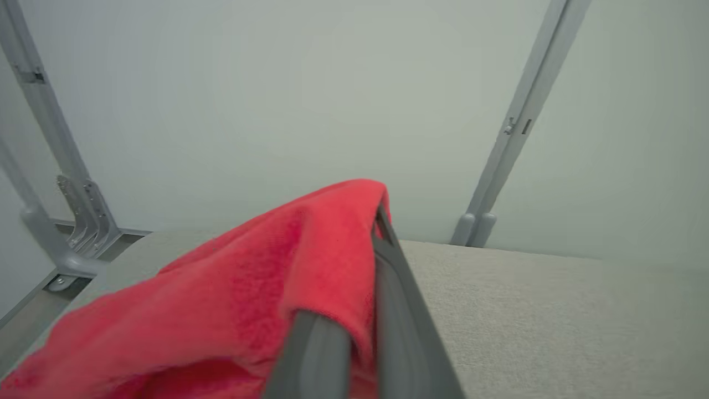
Prompt: Which has the larger distance to the camera, pixel [474, 87] or pixel [272, 164]?
Response: Pixel [272, 164].

Prompt: Estimate the distance from the camera to pixel [569, 245]. [cm]
Response: Approx. 71.2 centimeters.

Prompt: Where along the depth axis is pixel [119, 88], counting from the camera in cm?
Response: Approx. 51.7 centimeters.

Prompt: how far pixel [474, 87] from pixel [569, 245]
[cm]
Response: Approx. 54.0 centimeters.

